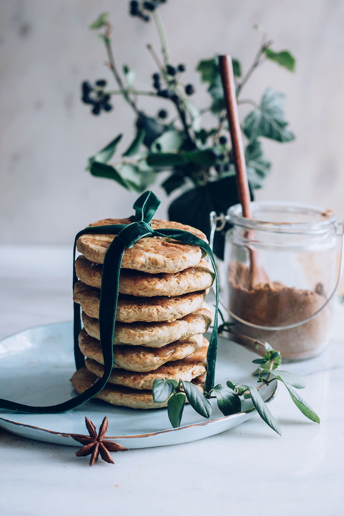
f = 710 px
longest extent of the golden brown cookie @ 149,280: 7.6 cm
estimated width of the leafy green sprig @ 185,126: 17.6 cm
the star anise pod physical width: 2.6 cm
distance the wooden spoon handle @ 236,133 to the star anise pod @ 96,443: 24.8 cm
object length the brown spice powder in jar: 7.8 cm
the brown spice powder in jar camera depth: 48.3 cm
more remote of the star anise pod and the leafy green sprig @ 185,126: The leafy green sprig
